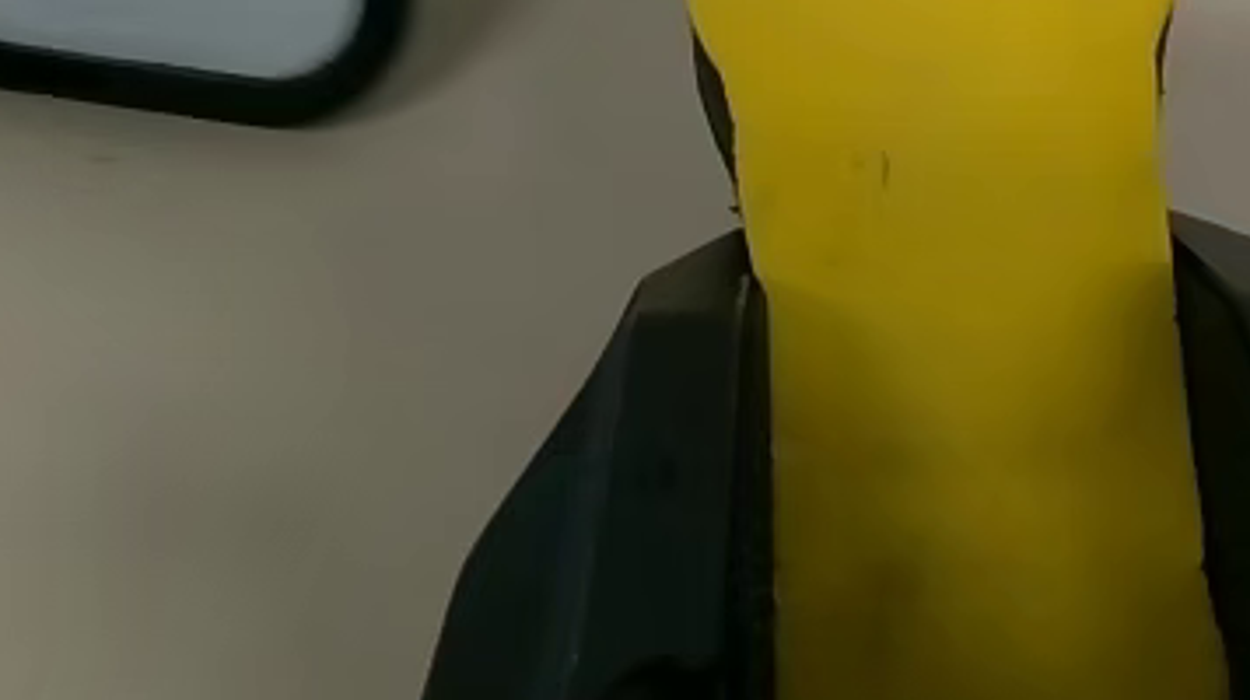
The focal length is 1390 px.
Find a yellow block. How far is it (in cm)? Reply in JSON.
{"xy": [933, 47], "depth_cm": 9.2}
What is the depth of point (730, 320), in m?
0.081
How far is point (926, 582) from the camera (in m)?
0.079
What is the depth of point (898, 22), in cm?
9.2
